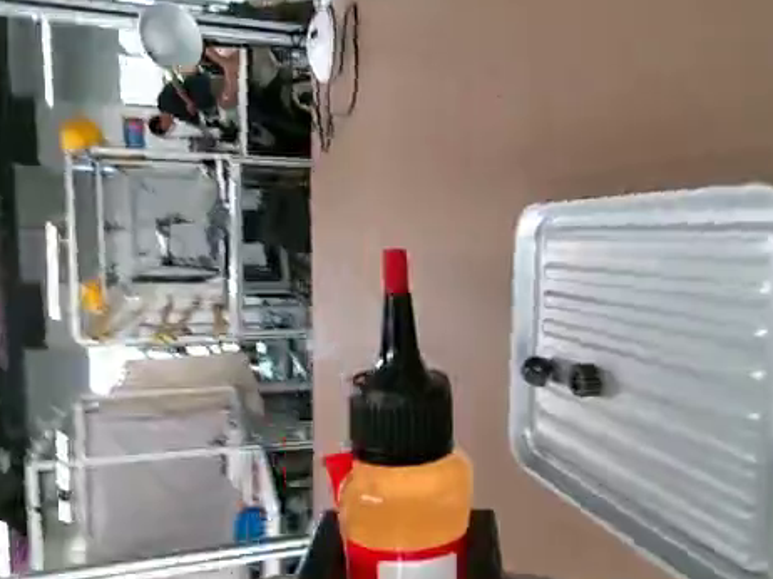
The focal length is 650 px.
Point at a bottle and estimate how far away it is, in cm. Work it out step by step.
Position in the image: (404, 497)
Endpoints: (340, 487), (471, 471)
Span in the image = √((471 - 340)² + (487 - 471)²) = 132 px
Physical span ≈ 2.6 cm
Depth = focal length × physical span / span in the image = 650 × 2.6 / 132 = 12.8 cm
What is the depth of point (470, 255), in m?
0.609
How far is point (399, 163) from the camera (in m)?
0.820
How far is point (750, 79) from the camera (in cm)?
30.0
